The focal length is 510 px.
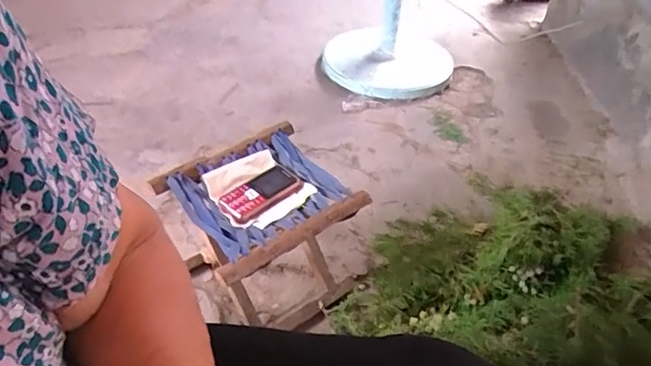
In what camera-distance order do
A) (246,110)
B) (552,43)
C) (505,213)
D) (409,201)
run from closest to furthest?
(505,213) → (409,201) → (246,110) → (552,43)

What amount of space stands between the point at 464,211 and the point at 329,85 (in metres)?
0.561

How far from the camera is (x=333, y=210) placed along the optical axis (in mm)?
745

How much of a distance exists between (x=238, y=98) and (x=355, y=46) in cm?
38.5

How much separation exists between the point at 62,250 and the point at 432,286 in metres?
0.719

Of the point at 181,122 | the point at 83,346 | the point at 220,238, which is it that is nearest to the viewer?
the point at 83,346

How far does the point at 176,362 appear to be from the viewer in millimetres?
281

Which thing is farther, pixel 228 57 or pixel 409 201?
pixel 228 57

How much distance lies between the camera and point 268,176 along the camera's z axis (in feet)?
2.555

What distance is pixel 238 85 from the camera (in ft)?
4.530

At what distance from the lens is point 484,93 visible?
4.549ft

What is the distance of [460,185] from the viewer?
109.7 cm

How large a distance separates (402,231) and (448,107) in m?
0.476

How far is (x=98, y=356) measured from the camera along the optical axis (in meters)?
0.298

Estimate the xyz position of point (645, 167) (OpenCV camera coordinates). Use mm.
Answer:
(684, -33, 1091)

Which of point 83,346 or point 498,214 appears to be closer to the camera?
point 83,346

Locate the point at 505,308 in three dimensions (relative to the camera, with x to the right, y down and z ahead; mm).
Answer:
(276, 192, 782)

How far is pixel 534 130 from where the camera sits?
4.285 feet

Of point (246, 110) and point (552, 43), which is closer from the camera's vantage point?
point (246, 110)

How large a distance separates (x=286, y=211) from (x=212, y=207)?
10.6cm

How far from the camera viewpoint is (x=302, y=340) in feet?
1.275

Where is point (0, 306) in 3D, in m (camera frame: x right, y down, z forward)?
(-0.138, 0.053, 0.217)

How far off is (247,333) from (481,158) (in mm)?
960
